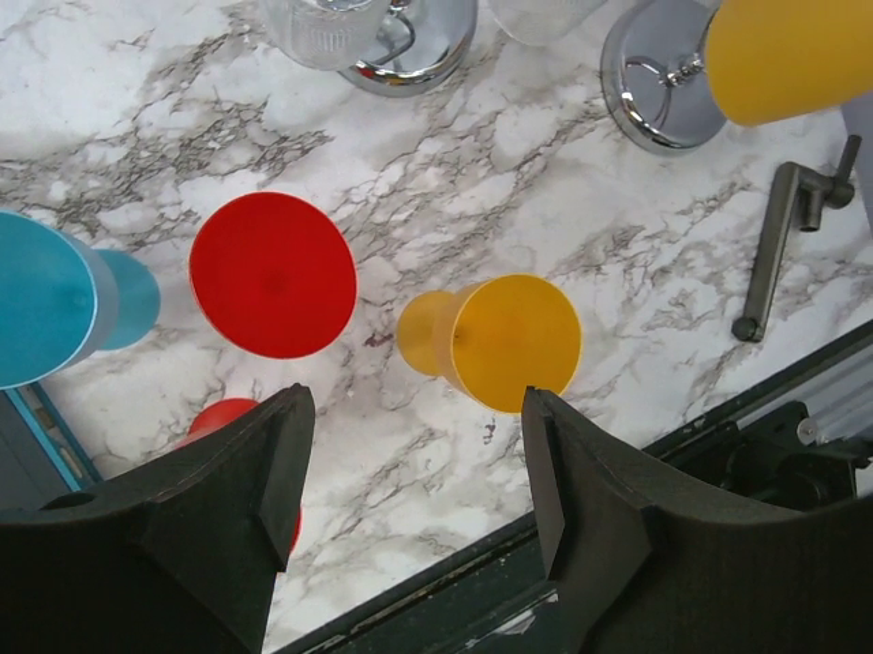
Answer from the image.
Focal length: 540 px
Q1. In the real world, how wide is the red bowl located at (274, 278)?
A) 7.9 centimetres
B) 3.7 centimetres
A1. A

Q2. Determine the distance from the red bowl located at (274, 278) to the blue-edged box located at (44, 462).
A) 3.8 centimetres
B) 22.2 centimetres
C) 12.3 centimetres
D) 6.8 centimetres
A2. B

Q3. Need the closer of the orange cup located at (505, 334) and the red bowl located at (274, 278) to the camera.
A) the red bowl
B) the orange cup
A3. A

